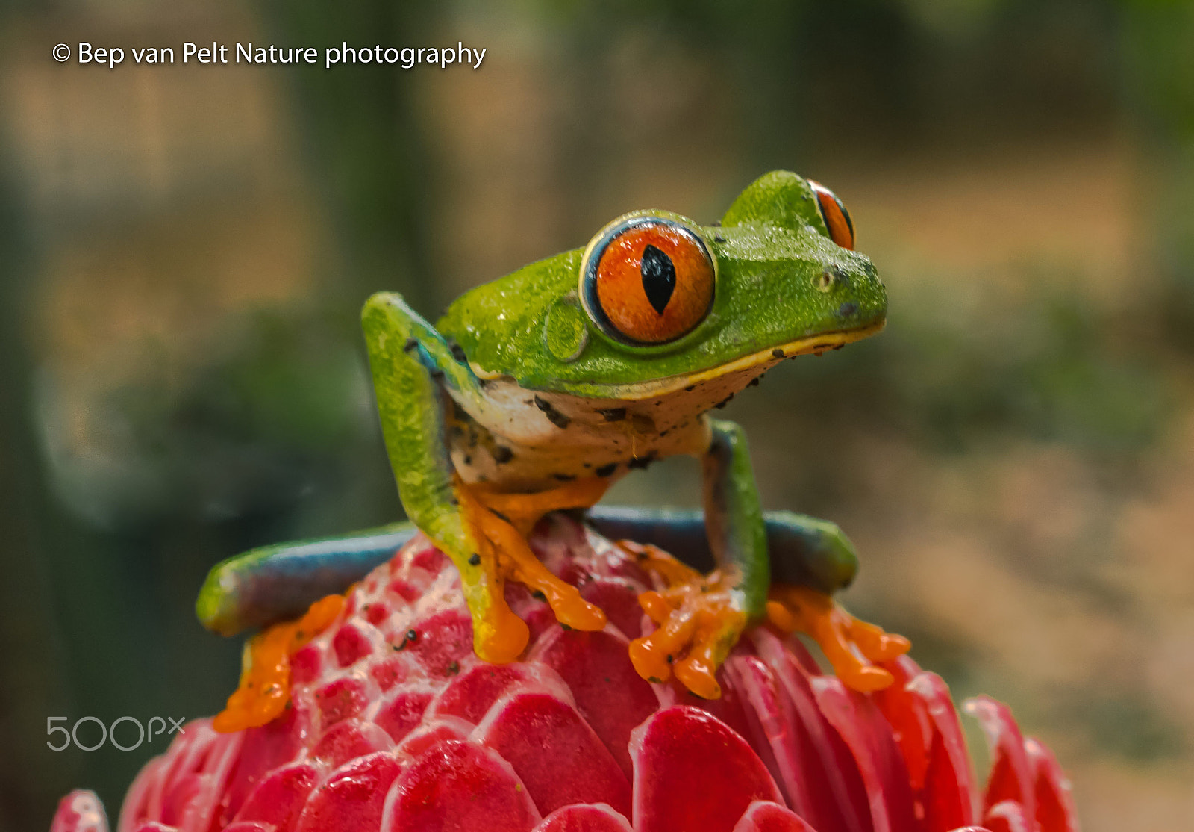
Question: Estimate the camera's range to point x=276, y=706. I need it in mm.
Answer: 95 mm

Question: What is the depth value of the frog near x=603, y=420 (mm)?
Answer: 98 mm

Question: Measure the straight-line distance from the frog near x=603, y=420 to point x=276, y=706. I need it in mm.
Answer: 25 mm

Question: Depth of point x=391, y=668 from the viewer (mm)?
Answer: 93 mm

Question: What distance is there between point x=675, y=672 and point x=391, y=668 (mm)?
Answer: 16 mm

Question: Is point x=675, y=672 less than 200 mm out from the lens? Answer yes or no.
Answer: yes

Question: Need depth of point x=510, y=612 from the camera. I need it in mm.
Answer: 93 mm

